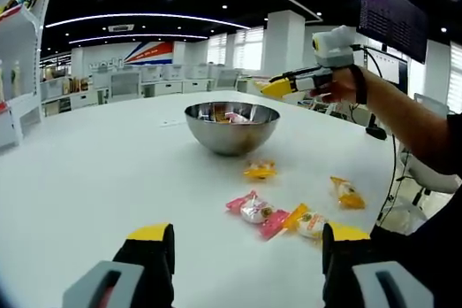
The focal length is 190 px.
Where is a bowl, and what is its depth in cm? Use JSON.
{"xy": [231, 128], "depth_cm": 30.5}
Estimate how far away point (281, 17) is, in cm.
387.3
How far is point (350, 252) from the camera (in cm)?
6.6
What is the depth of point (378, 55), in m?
0.786
